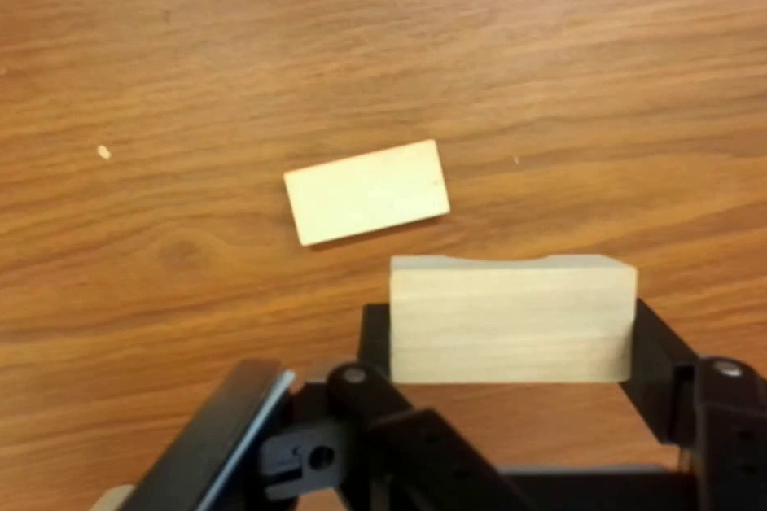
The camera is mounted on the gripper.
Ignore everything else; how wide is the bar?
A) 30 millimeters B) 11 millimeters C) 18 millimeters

A)

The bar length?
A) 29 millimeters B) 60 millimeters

B)

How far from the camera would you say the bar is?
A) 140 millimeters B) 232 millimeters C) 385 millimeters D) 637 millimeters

B)

